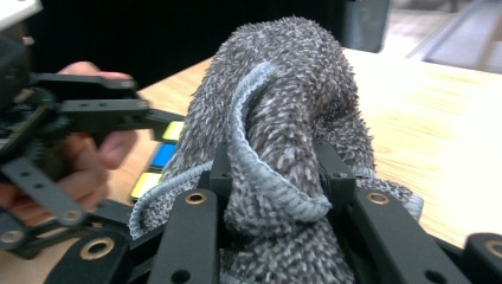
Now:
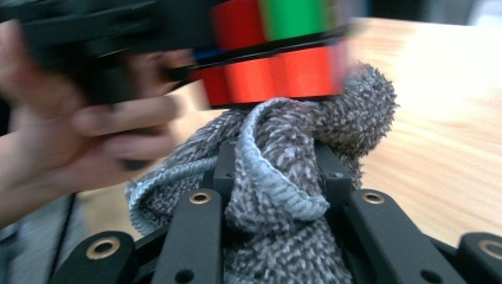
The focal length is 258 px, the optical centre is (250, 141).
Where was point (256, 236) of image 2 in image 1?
moved
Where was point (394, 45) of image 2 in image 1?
hidden
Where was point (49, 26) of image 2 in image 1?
out of view
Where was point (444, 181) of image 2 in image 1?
hidden
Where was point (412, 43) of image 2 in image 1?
hidden
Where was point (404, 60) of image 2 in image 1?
hidden
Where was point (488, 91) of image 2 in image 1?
[372, 108]
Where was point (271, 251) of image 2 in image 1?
moved
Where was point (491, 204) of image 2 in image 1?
hidden
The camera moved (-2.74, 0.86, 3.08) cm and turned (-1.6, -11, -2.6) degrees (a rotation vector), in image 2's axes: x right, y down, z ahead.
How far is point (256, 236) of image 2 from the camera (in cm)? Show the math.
Same point in image 1: it moved, so can't triangulate
Depth by eye ~ 6.7 cm
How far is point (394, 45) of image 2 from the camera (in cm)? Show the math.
Same point in image 1: hidden, so can't triangulate
Depth by eye ~ 40.8 cm
